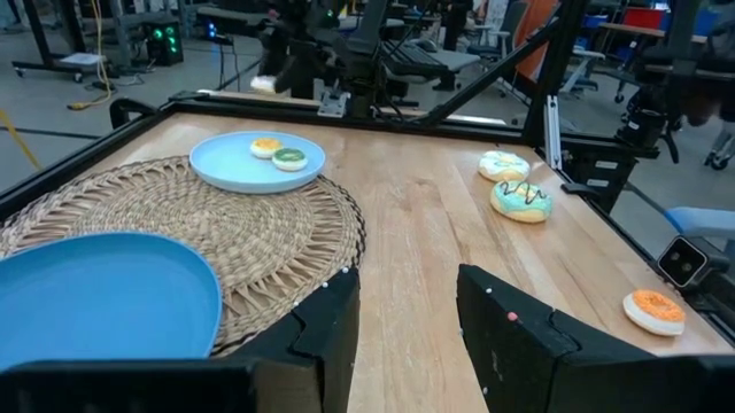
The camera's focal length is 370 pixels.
**Question:** At what distance from the camera does the spot at pixel (221,178) appear in centimetres?
**Answer:** 46.5 centimetres

**Question:** From the camera's point of view, is the spot at pixel (63,95) or the spot at pixel (108,228) farther away?
**Answer:** The spot at pixel (63,95)

**Question:** distance from camera to the spot at pixel (56,59) in centimetres?
**Answer:** 337.0 centimetres

**Question:** Any idea how far the spot at pixel (108,228) is from the spot at pixel (368,246) in centimetres?
**Answer:** 27.5 centimetres

